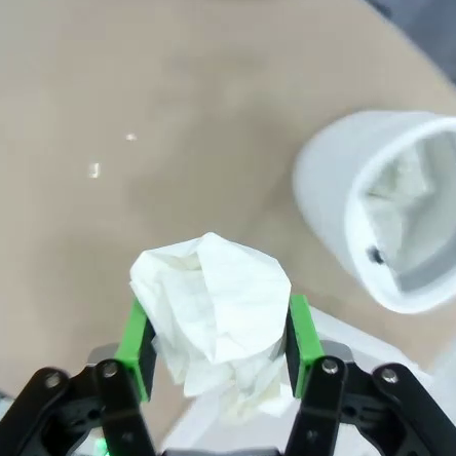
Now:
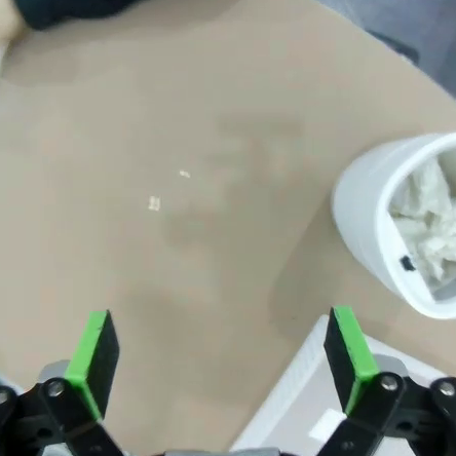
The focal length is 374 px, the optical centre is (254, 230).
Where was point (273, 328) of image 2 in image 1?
hidden
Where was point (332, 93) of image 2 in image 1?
[305, 51]
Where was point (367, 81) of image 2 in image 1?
[345, 41]
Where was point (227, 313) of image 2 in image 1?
hidden
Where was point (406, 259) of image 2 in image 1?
[374, 251]
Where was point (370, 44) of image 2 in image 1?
[352, 1]
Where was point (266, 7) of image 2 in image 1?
out of view
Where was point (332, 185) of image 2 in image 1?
[296, 151]
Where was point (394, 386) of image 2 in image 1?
on the gripper
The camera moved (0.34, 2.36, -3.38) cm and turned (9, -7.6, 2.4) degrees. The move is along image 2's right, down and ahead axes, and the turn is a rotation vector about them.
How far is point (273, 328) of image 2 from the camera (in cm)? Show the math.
Same point in image 1: hidden, so can't triangulate
Estimated depth ~ 40.0 cm
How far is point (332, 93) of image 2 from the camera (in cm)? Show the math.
Same point in image 1: (305, 51)
Lens distortion: too large to triangulate
Estimated depth ~ 35.6 cm
